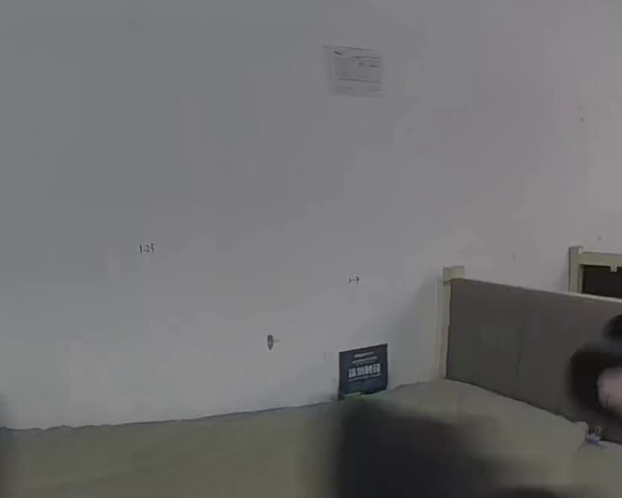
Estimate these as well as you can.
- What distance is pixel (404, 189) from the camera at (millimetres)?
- It's roughly 1415mm from the lens.
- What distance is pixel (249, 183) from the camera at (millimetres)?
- It's roughly 1193mm from the lens.
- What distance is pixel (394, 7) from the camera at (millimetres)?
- It's roughly 1393mm from the lens.
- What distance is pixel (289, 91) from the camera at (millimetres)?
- It's roughly 1232mm from the lens.
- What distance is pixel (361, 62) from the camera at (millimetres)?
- It's roughly 1337mm from the lens.
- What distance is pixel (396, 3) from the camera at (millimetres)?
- It's roughly 1398mm from the lens.
